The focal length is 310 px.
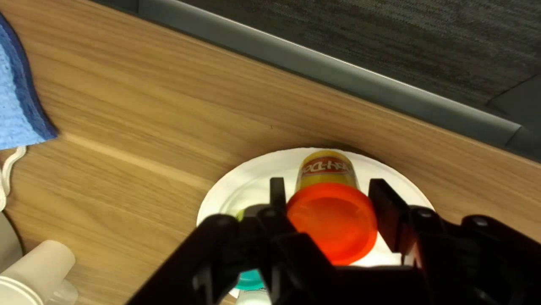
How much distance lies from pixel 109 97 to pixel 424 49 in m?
1.221

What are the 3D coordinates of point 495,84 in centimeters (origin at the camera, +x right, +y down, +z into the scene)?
(86.0, -27.2, 119.5)

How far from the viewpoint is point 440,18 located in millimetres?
1123

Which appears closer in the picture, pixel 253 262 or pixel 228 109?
pixel 253 262

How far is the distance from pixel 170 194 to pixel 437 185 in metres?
0.239

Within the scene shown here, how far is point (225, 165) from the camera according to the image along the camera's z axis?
274 millimetres

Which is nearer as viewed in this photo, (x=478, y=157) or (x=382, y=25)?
(x=478, y=157)

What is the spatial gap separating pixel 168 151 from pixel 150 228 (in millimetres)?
107

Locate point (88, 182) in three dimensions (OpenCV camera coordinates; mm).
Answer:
(-187, 28, 315)

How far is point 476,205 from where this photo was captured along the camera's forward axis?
253 mm

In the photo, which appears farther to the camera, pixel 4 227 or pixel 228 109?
pixel 4 227

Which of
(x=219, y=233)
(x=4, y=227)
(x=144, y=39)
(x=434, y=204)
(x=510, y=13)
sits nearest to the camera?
(x=219, y=233)

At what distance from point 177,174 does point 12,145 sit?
14.3 centimetres

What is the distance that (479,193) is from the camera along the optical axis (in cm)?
24.7

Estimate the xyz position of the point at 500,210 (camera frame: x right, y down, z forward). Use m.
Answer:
(0.185, 0.045, 0.251)

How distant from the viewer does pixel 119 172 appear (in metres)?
0.300

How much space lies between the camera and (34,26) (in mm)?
240

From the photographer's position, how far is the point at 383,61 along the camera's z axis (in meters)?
1.229

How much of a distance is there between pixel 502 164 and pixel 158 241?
329 mm

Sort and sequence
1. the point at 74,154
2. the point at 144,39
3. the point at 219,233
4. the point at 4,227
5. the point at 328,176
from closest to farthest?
1. the point at 219,233
2. the point at 328,176
3. the point at 144,39
4. the point at 74,154
5. the point at 4,227

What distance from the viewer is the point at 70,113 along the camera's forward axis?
276 mm

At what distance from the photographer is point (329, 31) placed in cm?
121.4

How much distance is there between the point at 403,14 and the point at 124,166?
3.850 feet
